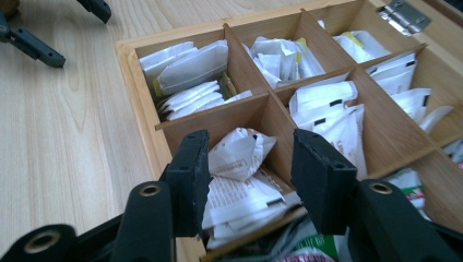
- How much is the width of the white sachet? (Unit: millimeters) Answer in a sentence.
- That'd be about 29 millimeters.
